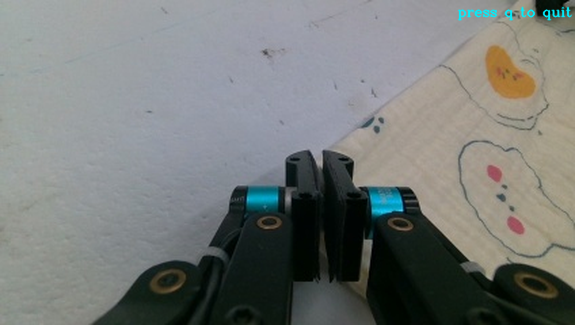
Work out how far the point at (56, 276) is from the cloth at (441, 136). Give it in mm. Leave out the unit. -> 159
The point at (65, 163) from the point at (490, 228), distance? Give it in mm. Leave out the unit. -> 158
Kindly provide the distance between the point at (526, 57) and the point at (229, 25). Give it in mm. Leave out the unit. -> 202
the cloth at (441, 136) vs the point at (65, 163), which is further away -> cloth at (441, 136)
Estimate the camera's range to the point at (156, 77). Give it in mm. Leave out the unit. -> 130
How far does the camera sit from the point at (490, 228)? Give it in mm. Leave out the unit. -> 111
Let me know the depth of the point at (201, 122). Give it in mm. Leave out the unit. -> 124
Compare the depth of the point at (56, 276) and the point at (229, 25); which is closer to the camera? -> point at (56, 276)
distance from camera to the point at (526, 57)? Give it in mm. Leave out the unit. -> 203
